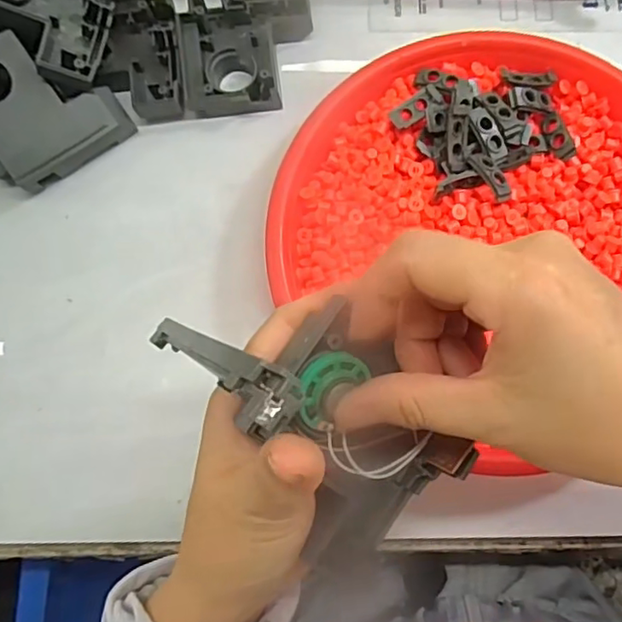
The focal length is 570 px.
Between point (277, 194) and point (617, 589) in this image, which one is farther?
point (617, 589)

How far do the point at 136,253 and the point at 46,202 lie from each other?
2.59 inches

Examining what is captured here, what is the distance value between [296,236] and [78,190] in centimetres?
14.8

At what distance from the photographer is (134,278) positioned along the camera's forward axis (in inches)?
14.54

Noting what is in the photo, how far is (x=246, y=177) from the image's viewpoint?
372mm

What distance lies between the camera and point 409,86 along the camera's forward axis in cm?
34.6

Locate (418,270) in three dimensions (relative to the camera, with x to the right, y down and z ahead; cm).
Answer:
(3.2, -1.1, 16.1)

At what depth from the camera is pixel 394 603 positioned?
0.375 metres

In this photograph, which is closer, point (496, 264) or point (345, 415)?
point (496, 264)

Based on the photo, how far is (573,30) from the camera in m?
0.371

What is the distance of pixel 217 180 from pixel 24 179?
10.8 cm

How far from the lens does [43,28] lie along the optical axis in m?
0.352

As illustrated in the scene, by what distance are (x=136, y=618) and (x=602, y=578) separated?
38.3cm

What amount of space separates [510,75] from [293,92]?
138 mm

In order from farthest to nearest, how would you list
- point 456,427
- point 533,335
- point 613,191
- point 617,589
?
point 617,589, point 613,191, point 456,427, point 533,335

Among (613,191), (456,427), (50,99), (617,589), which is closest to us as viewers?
(456,427)

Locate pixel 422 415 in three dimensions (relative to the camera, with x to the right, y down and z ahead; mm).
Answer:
(36, 33, 175)

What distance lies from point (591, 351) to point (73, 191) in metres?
0.338

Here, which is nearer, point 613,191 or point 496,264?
point 496,264

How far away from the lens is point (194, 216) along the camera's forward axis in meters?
0.373

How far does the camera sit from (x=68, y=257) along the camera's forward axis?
1.234ft

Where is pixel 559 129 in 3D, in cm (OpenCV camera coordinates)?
(15.0, -11.0, 32.9)

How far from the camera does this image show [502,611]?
1.013 feet
